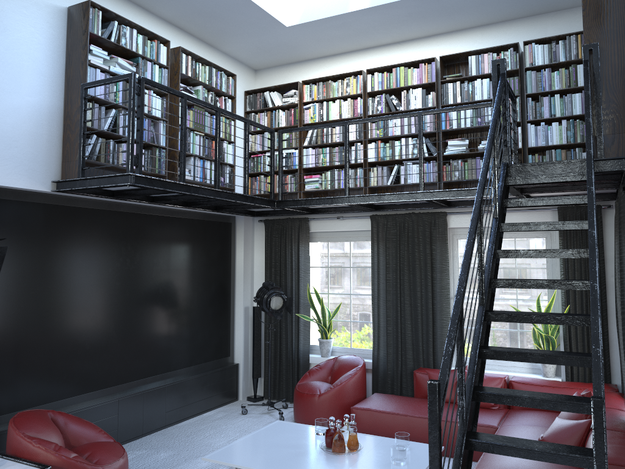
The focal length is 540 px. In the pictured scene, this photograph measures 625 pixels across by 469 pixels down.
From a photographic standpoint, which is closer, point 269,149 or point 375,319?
point 375,319

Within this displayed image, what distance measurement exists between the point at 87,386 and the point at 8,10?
3.40m

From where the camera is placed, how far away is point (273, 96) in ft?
23.7

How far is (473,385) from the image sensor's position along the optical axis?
2.63m

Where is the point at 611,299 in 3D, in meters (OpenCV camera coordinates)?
(3.01, 0.87, 5.44)

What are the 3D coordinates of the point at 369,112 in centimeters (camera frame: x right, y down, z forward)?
(69, -122, 656)

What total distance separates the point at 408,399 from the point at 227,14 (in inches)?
181

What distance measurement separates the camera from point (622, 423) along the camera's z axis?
160 inches

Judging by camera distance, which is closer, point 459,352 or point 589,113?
point 459,352

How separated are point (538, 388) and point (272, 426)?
2.63m

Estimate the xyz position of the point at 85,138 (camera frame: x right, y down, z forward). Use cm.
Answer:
(-196, -64, 466)

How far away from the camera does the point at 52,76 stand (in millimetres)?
4810

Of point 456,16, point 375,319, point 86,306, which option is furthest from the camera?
point 375,319

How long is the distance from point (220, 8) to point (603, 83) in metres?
3.86

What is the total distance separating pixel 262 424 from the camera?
6041 mm

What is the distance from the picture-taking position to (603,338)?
5371 mm

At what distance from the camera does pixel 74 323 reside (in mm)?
5037

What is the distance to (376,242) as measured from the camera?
21.6ft

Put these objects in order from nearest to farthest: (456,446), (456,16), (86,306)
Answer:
(456,446)
(86,306)
(456,16)

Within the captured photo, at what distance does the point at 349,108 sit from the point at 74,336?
3972 mm

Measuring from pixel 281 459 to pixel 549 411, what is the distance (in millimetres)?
2696

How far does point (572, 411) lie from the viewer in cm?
245

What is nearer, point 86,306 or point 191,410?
point 86,306
